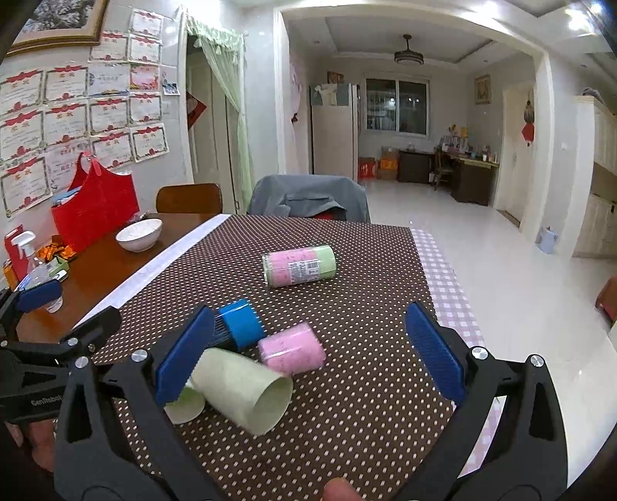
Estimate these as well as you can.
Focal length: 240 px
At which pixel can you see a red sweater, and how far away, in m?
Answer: No red sweater in view, so I can't say.
What's the z-distance of the pale green cup seen at [243, 389] from the camera, in m?
Answer: About 0.2 metres.
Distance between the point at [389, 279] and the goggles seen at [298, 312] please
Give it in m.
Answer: I can't see the goggles here.
